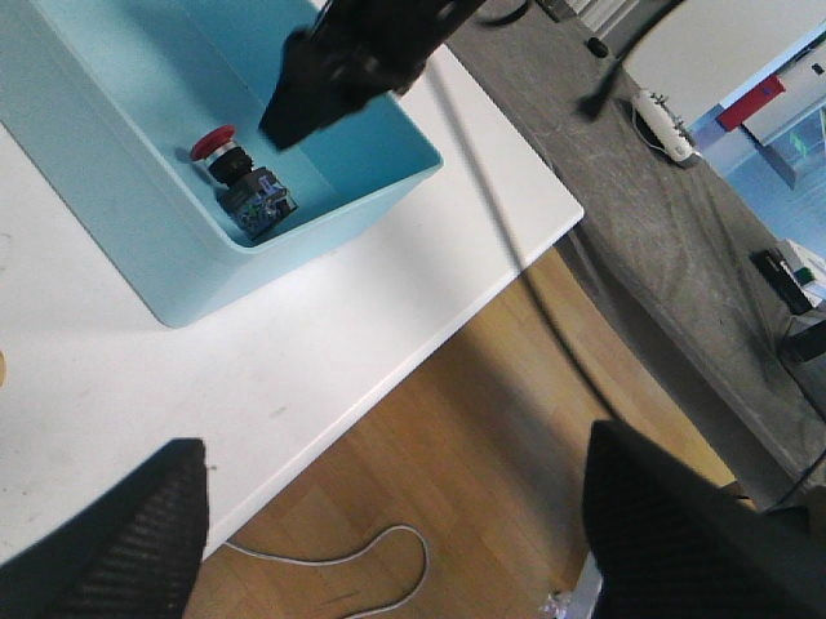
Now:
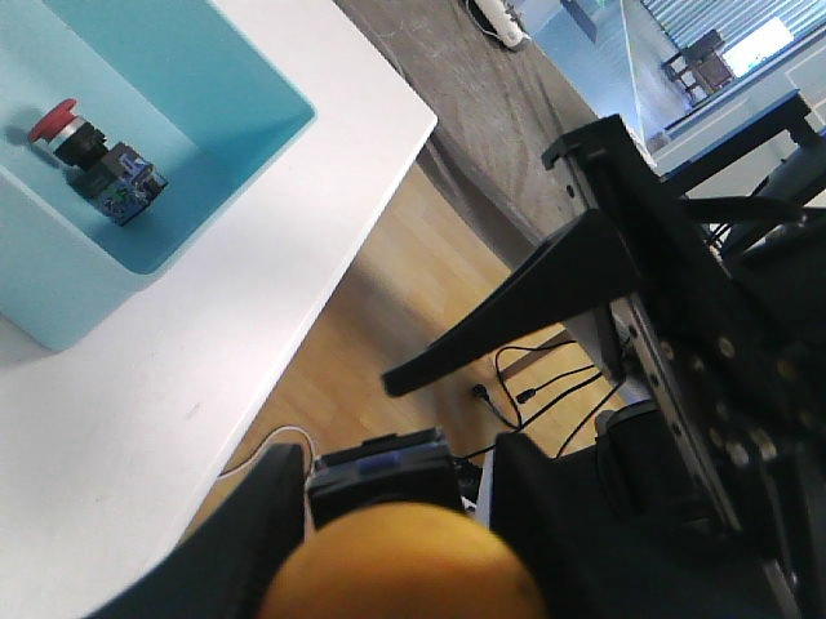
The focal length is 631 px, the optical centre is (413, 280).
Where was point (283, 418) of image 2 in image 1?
[400, 515]
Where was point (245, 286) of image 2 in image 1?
[354, 316]
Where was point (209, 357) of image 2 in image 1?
[305, 369]
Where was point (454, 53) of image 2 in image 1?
[613, 159]
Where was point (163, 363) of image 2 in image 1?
[260, 362]
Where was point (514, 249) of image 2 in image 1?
[667, 361]
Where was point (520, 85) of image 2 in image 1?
[686, 198]
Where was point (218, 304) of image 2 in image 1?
[325, 325]
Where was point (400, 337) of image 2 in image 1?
[538, 458]
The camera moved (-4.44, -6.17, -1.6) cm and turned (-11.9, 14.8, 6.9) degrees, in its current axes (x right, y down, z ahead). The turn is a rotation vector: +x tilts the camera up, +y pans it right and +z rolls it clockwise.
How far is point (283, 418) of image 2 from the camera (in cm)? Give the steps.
Match in image 1: (400, 515)
Lens distortion: small
With the camera's turn undone = (400, 515) rotated by (11.9, -14.8, -6.9) degrees = (258, 389)
Parallax in y = 389 - 418 = -29 px
Pixels from centre = 389 - 280 = 109 px
Depth = (focal length * move down - pixels from centre * move ahead) / parallax = (631 * (-6.17) - 109 * (-1.6)) / (-29) = (-3893.27 - (-174.4)) / (-29) = -3718.87 / (-29) = 128.2 cm
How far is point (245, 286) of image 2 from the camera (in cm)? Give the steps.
Match in image 1: (354, 316)
Lens distortion: small
With the camera's turn undone = (354, 316) rotated by (11.9, -14.8, -6.9) degrees = (177, 200)
Parallax in y = 200 - 286 = -86 px
Pixels from centre = 200 - 280 = -80 px
Depth = (focal length * move down - pixels from centre * move ahead) / parallax = (631 * (-6.17) - (-80) * (-1.6)) / (-86) = (-3893.27 - 128) / (-86) = -4021.27 / (-86) = 46.8 cm
